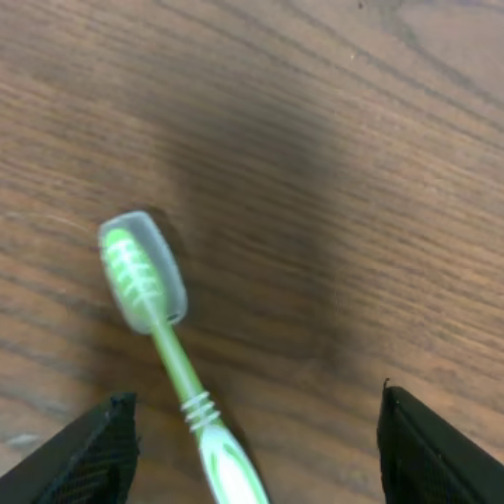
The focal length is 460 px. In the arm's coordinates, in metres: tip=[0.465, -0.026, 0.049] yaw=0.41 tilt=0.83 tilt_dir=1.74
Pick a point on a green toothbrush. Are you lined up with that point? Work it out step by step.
Green toothbrush: at (140, 291)
Where the gripper would land if it went straight down: (206, 414)
Offset right in the image ~ -0.022 m
Offset up in the image ~ 0.035 m
Image right, in the arm's axes = (cos(yaw), sin(yaw)) = (cos(0.41), sin(0.41)) = (0.917, 0.399)
Image up, in the arm's axes = (-sin(yaw), cos(yaw)) = (-0.399, 0.917)
Move = offset right * image right + offset up * image up = -0.022 * (0.917, 0.399) + 0.035 * (-0.399, 0.917) = (-0.034, 0.023) m
New position = tip + move = (0.465, -0.026) + (-0.034, 0.023) = (0.431, -0.003) m
Distance to move = sqrt((-0.034)**2 + 0.023**2) = 0.041 m
Lined up (within 0.02 m)? 0.041 >= 0.02, so no
